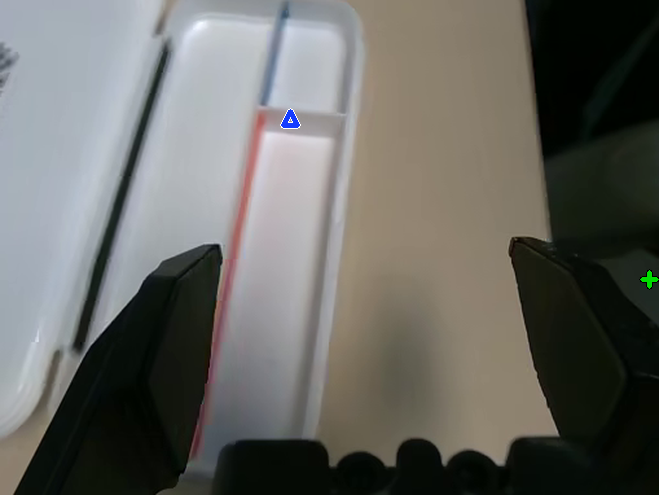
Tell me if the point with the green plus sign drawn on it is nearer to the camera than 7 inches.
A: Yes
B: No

B

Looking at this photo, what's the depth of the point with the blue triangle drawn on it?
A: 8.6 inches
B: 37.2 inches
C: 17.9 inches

A

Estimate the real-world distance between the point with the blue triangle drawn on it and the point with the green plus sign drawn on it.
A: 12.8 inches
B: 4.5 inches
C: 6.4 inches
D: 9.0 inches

A

